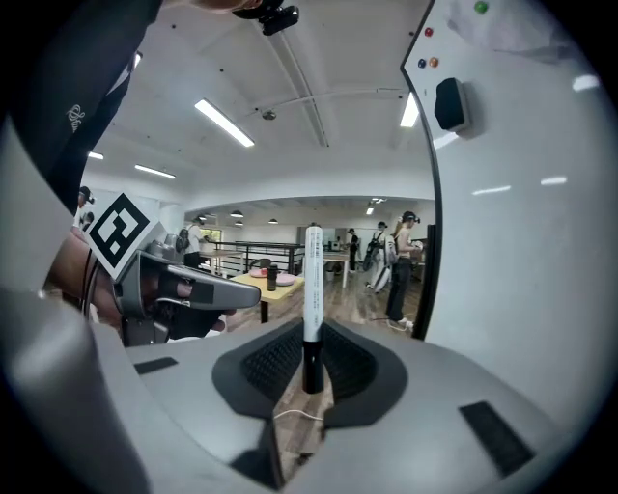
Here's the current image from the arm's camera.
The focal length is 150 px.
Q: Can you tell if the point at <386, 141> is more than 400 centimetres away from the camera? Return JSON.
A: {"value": false}
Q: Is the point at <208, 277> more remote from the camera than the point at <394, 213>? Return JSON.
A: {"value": false}
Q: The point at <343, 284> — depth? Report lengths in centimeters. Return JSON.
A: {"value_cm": 340}
